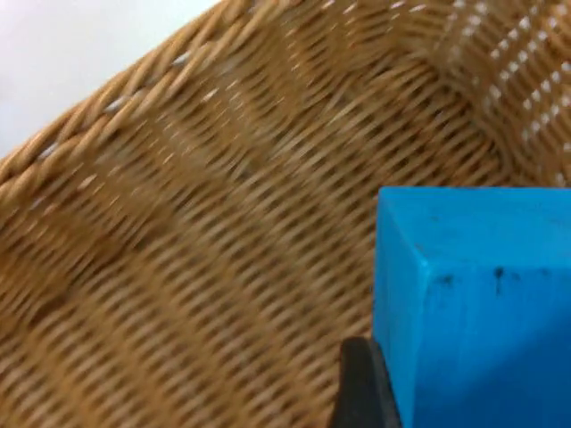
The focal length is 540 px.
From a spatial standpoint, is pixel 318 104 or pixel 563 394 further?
pixel 318 104

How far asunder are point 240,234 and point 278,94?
0.184ft

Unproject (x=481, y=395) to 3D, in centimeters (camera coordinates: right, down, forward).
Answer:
(3.2, 2.7, 9.1)

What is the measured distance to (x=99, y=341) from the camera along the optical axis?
21.0 cm

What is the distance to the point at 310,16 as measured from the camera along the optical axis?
176 millimetres

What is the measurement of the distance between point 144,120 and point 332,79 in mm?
77

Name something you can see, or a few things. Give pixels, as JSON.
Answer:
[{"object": "blue cube", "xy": [472, 302]}]

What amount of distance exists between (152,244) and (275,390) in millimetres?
74

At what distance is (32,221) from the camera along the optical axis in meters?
0.19

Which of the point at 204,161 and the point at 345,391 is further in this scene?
the point at 204,161

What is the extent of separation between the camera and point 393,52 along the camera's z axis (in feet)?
0.70

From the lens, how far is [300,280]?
0.700 feet

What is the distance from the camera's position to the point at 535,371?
9.0 centimetres

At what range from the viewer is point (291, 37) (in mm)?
179

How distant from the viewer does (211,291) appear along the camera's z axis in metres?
0.21

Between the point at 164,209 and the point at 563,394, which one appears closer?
the point at 563,394

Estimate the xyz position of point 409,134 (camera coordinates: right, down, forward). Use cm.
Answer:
(5.0, -3.8, 21.9)

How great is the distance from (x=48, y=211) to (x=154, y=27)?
96 millimetres
